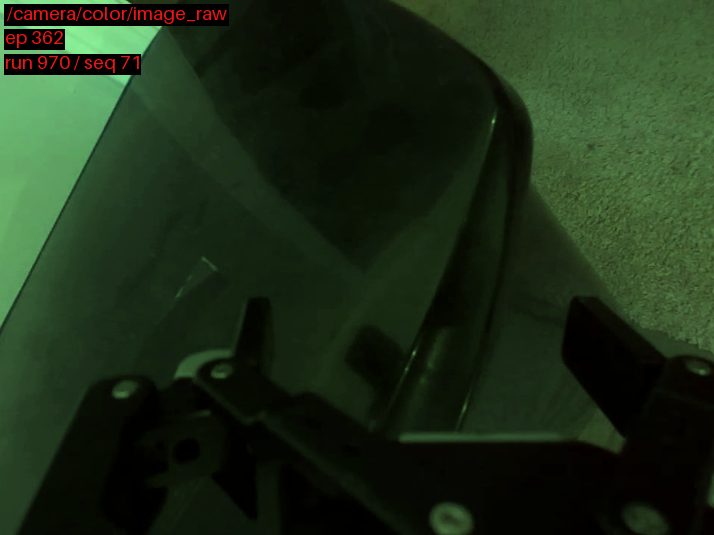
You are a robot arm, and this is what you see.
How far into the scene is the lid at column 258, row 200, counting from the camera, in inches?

approx. 8.8 inches

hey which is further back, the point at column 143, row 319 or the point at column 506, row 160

the point at column 143, row 319

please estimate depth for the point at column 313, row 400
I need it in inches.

approx. 3.8 inches

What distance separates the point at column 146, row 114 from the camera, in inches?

approx. 11.8 inches

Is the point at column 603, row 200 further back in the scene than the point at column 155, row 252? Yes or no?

yes

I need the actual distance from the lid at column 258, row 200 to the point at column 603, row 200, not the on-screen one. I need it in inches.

approx. 24.4 inches

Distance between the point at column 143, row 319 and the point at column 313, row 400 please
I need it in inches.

approx. 6.6 inches

